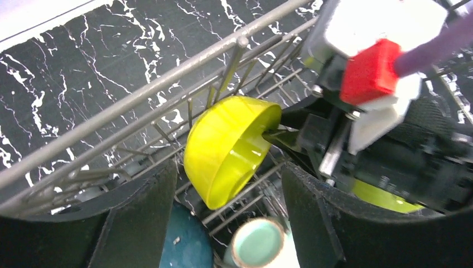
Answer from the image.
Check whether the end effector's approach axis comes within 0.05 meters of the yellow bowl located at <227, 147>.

yes

